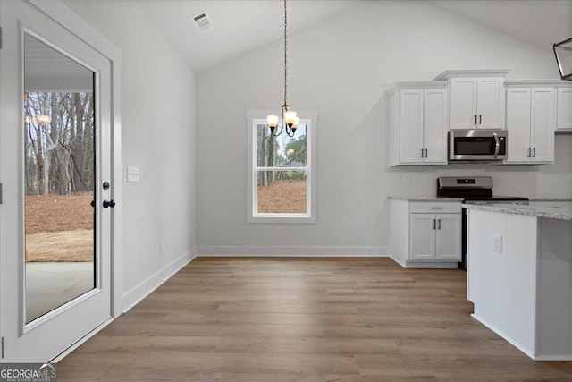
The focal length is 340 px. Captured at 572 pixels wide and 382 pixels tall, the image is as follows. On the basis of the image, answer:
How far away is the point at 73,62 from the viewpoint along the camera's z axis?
7.17 ft

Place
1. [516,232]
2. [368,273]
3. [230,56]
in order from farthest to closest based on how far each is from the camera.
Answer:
[230,56] > [368,273] > [516,232]

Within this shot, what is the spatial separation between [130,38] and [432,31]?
166 inches

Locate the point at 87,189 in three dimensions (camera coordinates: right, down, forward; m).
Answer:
(-1.38, -0.01, 2.33)

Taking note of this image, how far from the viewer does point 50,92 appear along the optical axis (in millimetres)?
1974

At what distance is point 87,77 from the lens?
2.33 meters

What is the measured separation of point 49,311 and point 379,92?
467 cm

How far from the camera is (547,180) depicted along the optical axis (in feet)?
16.2

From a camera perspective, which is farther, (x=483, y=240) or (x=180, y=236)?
(x=180, y=236)

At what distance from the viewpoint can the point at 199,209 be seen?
507 cm

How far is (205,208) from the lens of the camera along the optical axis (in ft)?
16.6

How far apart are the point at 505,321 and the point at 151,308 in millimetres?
2726

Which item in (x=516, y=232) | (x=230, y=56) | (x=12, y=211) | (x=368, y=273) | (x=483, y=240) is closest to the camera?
(x=12, y=211)

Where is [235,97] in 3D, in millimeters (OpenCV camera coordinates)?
(-761, -1415, 5051)

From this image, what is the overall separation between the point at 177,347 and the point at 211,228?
2986 mm

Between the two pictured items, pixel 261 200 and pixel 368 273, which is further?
pixel 261 200

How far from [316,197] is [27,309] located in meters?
3.78

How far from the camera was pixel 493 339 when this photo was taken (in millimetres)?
2295

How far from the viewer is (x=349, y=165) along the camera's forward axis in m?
5.04

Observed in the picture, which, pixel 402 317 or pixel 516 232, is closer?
pixel 516 232

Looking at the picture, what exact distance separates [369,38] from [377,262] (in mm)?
3299

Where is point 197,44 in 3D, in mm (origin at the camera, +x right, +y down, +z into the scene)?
(-1108, -1844, 4215)

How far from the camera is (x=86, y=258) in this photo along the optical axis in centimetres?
234
